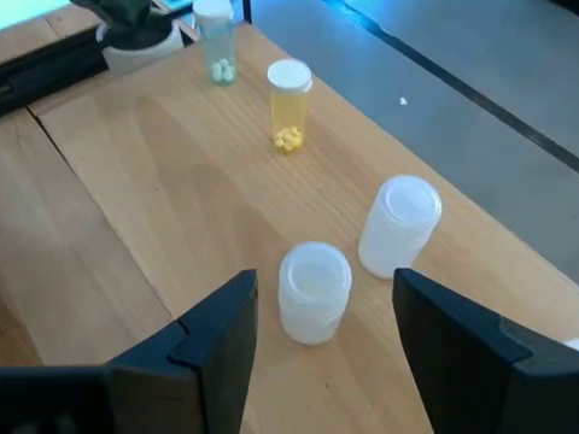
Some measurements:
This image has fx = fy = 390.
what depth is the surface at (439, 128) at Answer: 1.6 m
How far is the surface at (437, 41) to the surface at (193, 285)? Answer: 2.1 m
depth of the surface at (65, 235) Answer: 0.4 m
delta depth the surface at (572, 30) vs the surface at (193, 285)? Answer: 1.8 m
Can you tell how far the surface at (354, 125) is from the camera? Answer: 0.3 m
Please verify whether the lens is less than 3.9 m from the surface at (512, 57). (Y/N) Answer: Y
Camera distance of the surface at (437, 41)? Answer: 1.9 m
